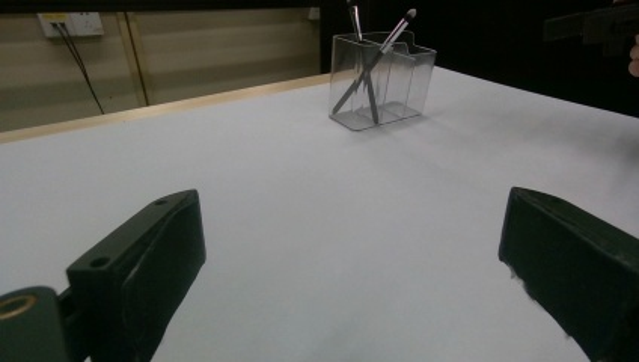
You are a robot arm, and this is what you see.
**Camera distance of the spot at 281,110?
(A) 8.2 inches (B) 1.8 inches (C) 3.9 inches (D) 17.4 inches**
(D) 17.4 inches

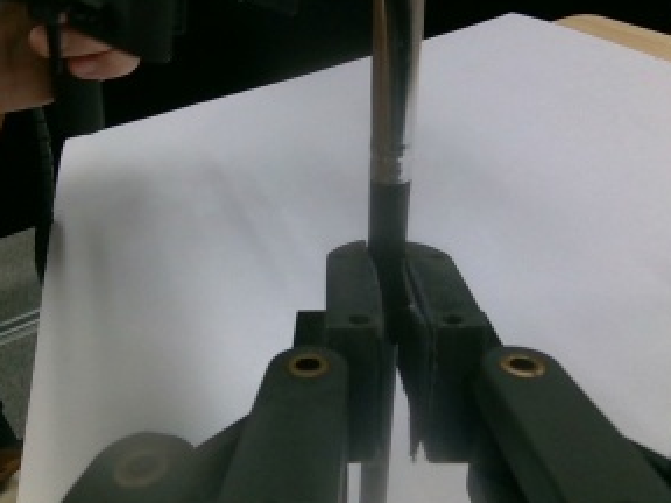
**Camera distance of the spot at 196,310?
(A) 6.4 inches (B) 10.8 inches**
(B) 10.8 inches

